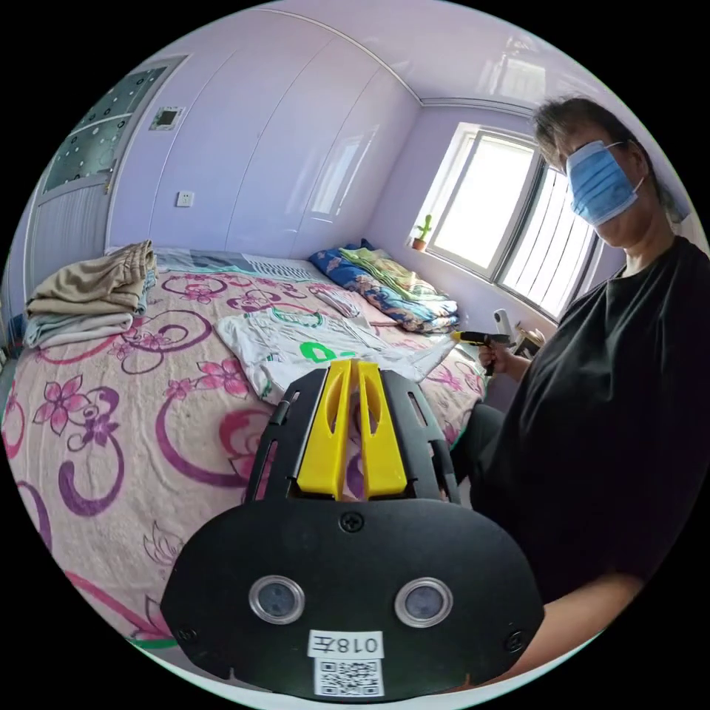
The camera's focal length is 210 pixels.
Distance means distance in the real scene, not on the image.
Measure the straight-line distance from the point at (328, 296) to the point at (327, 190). About 1.55 meters apart.
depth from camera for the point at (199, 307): Around 0.66 meters.
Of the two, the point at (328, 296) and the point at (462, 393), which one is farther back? I think the point at (328, 296).
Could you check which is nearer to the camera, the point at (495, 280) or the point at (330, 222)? The point at (495, 280) is the nearer one.
